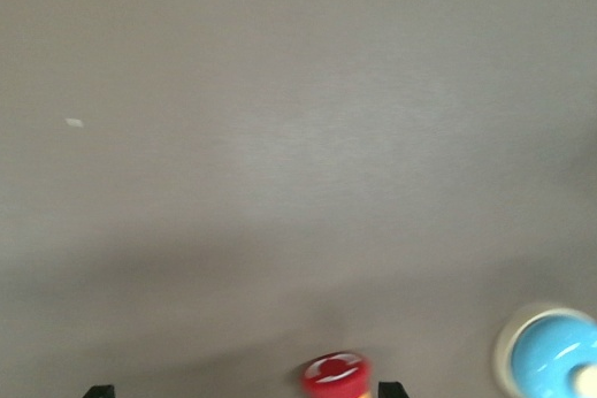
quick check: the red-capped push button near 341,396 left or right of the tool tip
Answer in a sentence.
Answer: To center on the red-capped push button near 341,396, the arm must translate right.
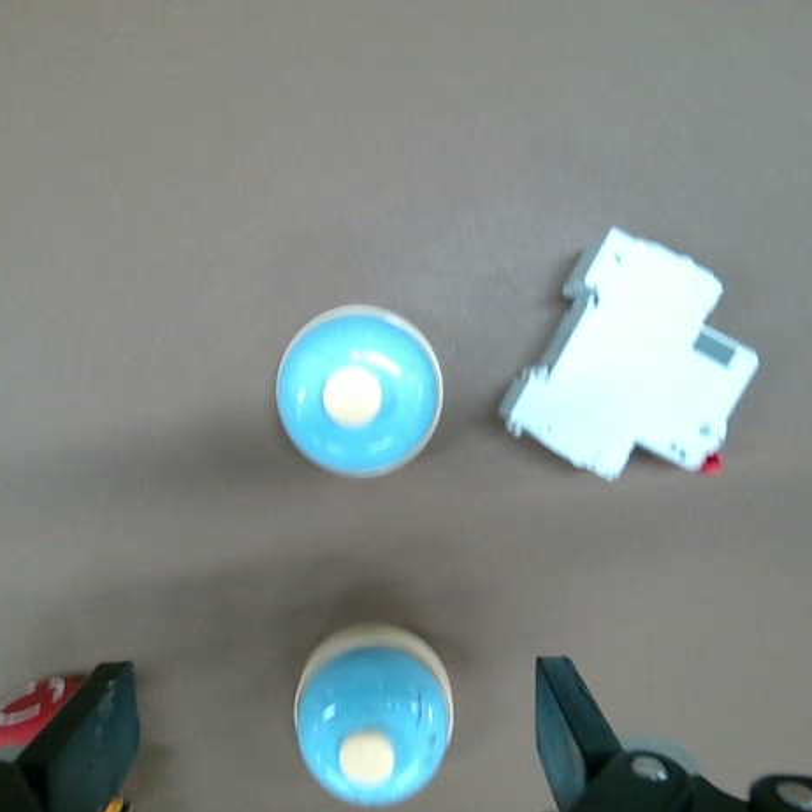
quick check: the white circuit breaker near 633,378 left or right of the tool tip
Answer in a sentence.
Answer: To center on the white circuit breaker near 633,378, the arm must translate right.
